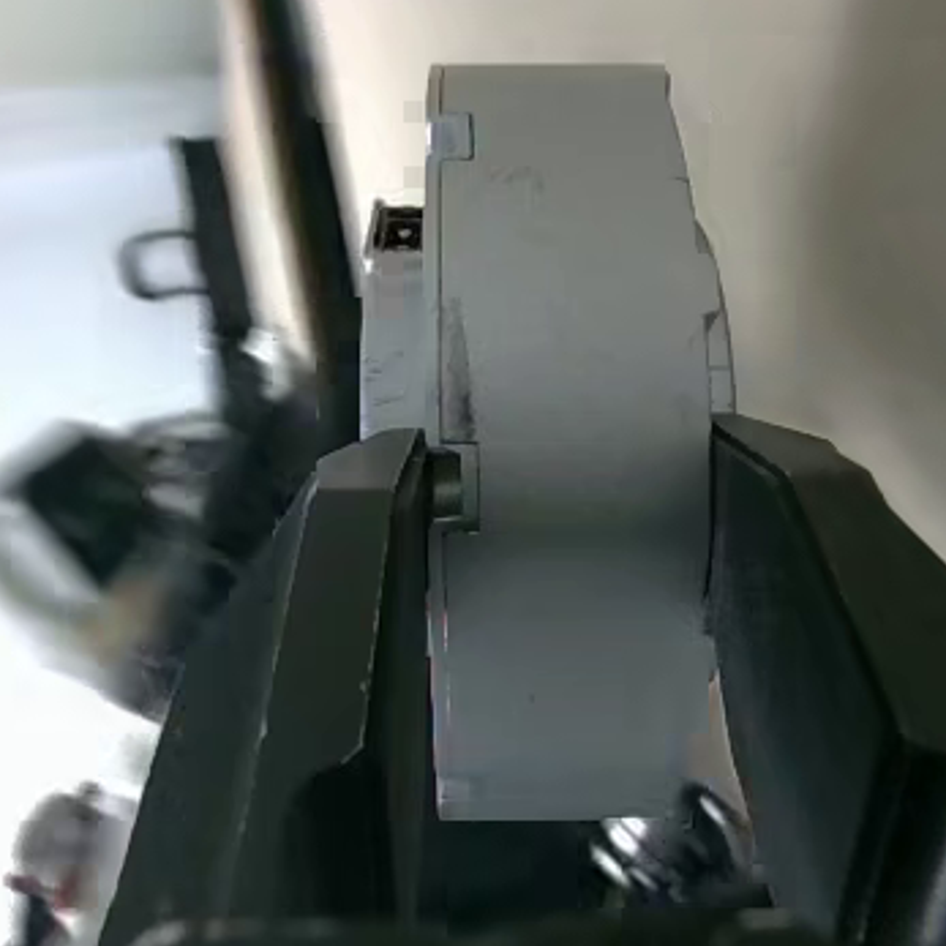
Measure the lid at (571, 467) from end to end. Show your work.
Physical size: about 7.9 cm
Opposite edges: (571, 66), (571, 819)
Size in pixels = 819 - 66 = 753 px
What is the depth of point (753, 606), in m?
0.08
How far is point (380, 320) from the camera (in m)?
0.11
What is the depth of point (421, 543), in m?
0.09
